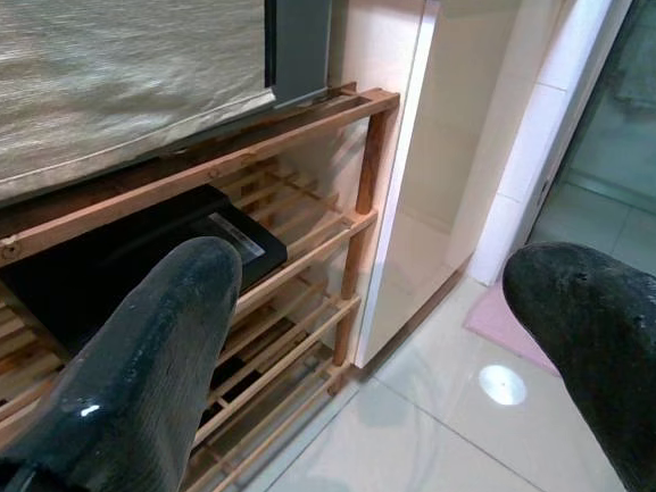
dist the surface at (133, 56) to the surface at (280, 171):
19.0 in
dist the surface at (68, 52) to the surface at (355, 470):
31.7 in
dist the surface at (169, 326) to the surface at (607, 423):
2.8 in
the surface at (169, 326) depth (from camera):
2.7 in
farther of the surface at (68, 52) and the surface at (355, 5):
the surface at (355, 5)
